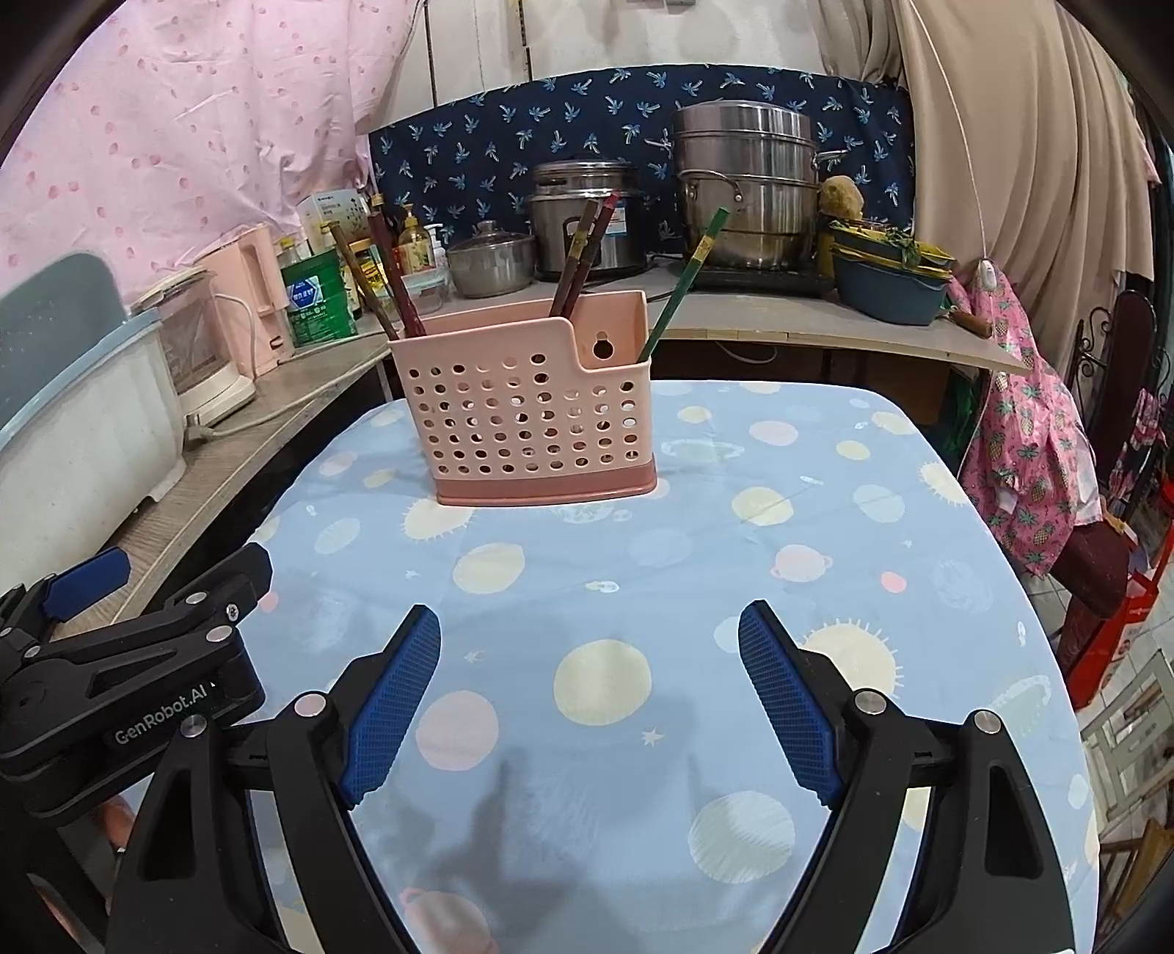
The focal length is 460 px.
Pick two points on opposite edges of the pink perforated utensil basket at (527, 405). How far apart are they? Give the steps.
Actual size: about 16.0 cm
Edge pixels: (516, 303), (539, 503)
Size in the image = sqrt((539 - 516)^2 + (503 - 303)^2) = 201 px
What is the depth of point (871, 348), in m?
0.548
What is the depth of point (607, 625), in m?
0.260
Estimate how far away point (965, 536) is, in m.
0.269
